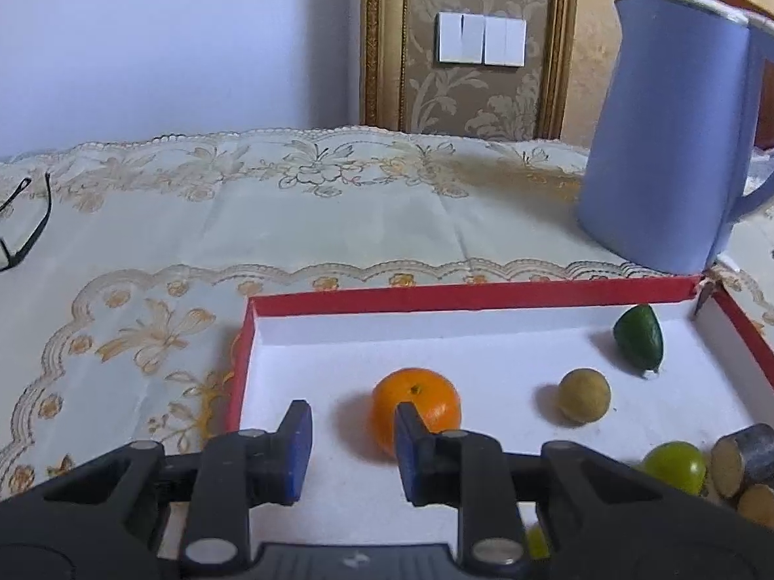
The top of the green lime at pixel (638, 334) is 36 millimetres above the table.
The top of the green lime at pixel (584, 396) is 28 millimetres above the table.
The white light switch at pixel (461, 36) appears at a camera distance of 758 millimetres.
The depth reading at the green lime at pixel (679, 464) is 180 millimetres.
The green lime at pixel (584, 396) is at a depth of 228 millimetres.
